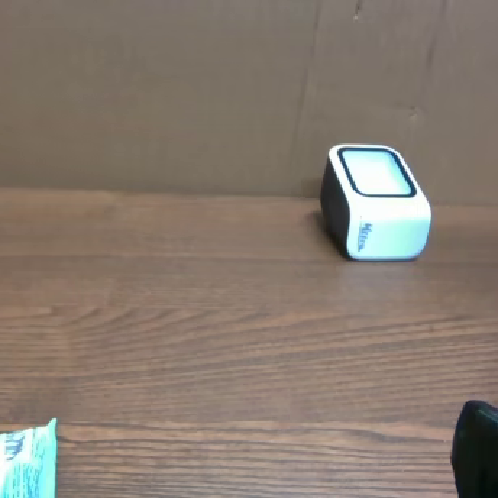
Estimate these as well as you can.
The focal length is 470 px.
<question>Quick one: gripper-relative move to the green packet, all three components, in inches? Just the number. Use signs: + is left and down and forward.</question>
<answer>3.7, 4.9, 3.5</answer>
